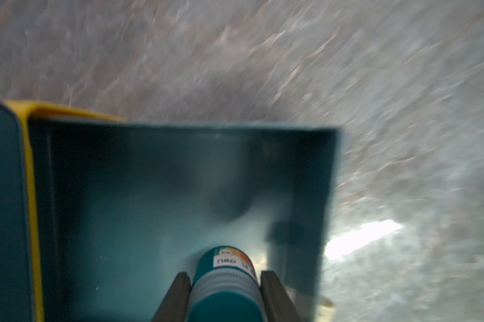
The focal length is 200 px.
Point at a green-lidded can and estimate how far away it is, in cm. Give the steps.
Pixel: (225, 284)
Opposite edges: (189, 297), (261, 297)
Span in the image = 261 - 189 = 72 px
Actual span ≈ 2.6 cm
Distance = focal length × actual span / span in the image = 200 × 2.6 / 72 = 7.2 cm
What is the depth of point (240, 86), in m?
0.14
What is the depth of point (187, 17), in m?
0.14
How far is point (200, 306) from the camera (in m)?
0.07
